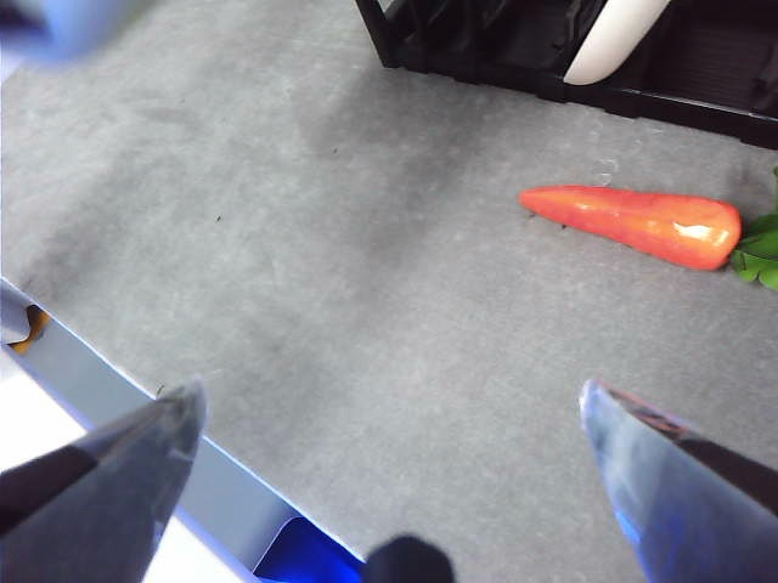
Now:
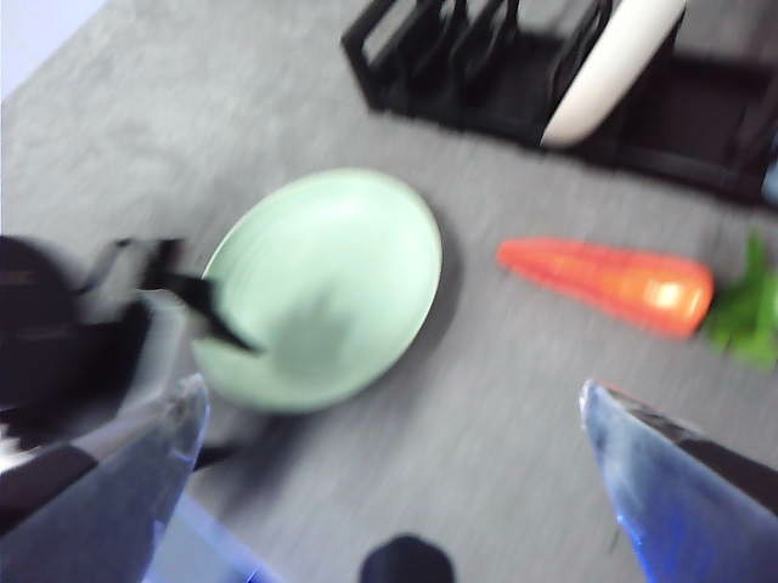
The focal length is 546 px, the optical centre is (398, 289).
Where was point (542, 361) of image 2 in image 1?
[565, 305]
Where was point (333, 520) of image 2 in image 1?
[358, 464]
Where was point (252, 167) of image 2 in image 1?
[265, 126]
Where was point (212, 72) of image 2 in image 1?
[222, 34]
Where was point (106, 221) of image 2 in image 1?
[121, 185]
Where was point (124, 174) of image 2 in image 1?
[138, 138]
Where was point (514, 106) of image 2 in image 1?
[532, 53]
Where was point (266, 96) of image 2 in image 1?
[278, 55]
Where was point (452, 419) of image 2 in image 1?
[475, 365]
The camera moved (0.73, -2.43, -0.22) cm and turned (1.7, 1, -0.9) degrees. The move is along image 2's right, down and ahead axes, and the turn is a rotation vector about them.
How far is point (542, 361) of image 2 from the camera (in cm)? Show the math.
In image 1: (565, 305)
Lens distortion: small
With the camera's turn undone = (565, 305) rotated by (-1.7, -1, 0.9) degrees = (554, 324)
Shift in y = 324 - 361 = -37 px
Pixels from centre = 324 - 289 = 35 px
Depth = (focal length · move down - pixels from centre · move ahead) / shift = (546 · (-2.43) - 35 · (-0.22)) / (-37) = (-1326.78 - (-7.7)) / (-37) = -1319.08 / (-37) = 35.7 cm
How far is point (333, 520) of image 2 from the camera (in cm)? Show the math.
In image 1: (358, 464)
Lens distortion: small
With the camera's turn undone = (358, 464) rotated by (-1.7, -1, 0.9) degrees = (345, 482)
Shift in y = 482 - 520 = -38 px
Pixels from centre = 482 - 289 = 193 px
Depth = (focal length · move down - pixels from centre · move ahead) / shift = (546 · (-2.43) - 193 · (-0.22)) / (-38) = (-1326.78 - (-42.46)) / (-38) = -1284.32 / (-38) = 33.8 cm
